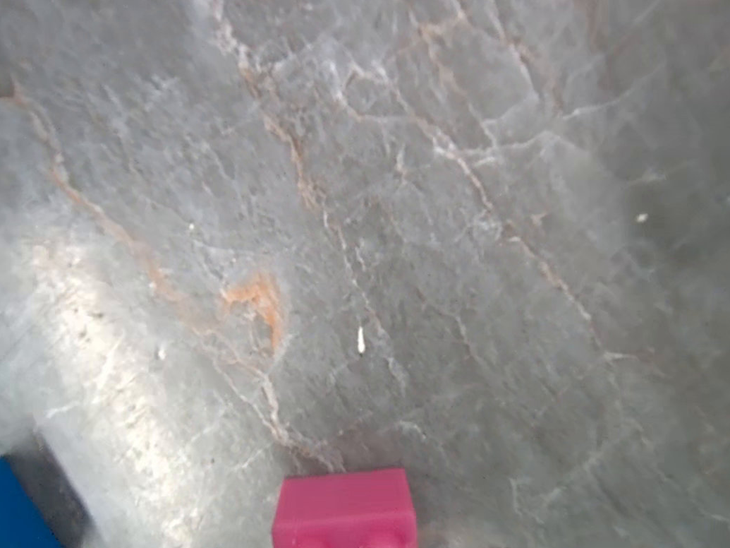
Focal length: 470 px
Input: Can you estimate how far the point at [175, 60] is from the point at [305, 156]? [cm] Number only.
Output: 3.3
Input: How far is the point at [47, 266] from where the picture was taken? [cm] Number only.
Output: 10.9
Input: Give me the range from the camera to the point at [175, 60]. [cm] Number only.
Output: 10.6
Input: Could you estimate how far the point at [238, 296] is from the camera? [cm] Number only.
Output: 11.2
Input: Depth reading at the point at [492, 23]? [cm] Number only.
Output: 10.8
